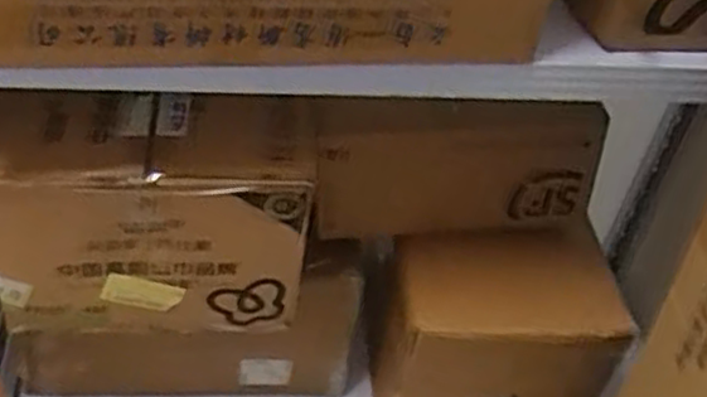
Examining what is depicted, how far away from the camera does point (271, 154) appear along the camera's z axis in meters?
1.011

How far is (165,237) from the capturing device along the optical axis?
1.066m

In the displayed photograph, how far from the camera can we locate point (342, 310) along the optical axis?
136.1 centimetres

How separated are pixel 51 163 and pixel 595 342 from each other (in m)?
0.773

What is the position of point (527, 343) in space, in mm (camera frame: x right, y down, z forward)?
(244, 203, 1250)

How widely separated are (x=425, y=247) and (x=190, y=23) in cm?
57.1

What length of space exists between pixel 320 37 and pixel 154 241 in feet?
1.280

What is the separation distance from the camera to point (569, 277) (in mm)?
1280

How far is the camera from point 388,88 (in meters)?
0.905

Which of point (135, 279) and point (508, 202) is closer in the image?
point (135, 279)

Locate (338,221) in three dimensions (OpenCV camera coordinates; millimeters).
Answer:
(-23, 32, 1260)

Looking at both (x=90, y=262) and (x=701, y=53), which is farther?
(x=90, y=262)

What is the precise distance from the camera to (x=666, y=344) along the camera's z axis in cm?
105.6

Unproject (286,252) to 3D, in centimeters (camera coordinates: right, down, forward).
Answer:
(-8.5, 6.8, 109.3)

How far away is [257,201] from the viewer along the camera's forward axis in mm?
1023

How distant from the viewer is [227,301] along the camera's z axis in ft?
3.815

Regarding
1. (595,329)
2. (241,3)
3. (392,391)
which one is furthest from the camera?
(392,391)

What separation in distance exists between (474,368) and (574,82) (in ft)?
1.765

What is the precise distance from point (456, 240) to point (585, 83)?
40.3cm

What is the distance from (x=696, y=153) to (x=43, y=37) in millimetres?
1229

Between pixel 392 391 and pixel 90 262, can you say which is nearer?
pixel 90 262

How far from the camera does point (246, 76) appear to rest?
0.861 m

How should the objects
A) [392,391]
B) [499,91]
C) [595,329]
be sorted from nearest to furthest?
[499,91] < [595,329] < [392,391]
